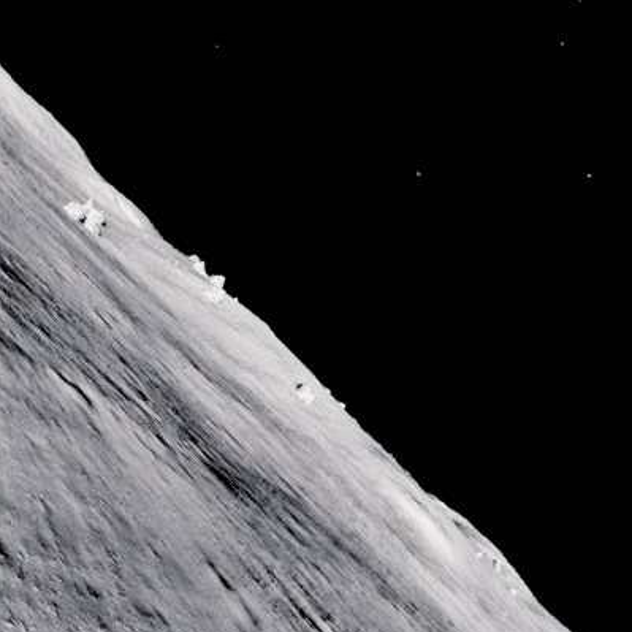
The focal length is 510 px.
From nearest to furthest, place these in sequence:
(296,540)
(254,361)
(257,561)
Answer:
(257,561), (296,540), (254,361)

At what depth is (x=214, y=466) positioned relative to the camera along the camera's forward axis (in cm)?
2522

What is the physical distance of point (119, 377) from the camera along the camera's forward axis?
23916mm

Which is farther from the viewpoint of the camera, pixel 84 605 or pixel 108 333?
pixel 108 333

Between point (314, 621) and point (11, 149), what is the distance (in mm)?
76015

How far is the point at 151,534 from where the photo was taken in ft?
45.4

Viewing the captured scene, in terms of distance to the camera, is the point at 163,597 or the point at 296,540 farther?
the point at 296,540

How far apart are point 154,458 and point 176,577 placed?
6336mm

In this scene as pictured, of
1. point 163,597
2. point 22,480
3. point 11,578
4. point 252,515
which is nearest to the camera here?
point 11,578

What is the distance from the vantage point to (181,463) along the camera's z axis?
21150 mm

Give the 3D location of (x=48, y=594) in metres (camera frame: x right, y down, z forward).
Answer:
(-4.64, 4.73, 8.81)

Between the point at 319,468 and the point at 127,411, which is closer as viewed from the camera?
the point at 127,411

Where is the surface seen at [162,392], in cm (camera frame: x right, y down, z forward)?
(-902, 430, 2911)

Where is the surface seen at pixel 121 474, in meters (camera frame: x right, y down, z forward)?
(-5.93, 4.69, 15.26)

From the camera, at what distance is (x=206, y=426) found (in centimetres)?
3142

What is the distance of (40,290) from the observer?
24841 mm

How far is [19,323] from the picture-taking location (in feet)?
60.0

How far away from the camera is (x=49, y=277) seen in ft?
95.6

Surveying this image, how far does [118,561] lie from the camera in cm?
1145

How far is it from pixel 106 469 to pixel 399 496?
68.8 m

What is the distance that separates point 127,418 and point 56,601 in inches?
454

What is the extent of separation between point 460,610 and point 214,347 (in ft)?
131

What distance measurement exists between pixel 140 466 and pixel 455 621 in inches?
1738
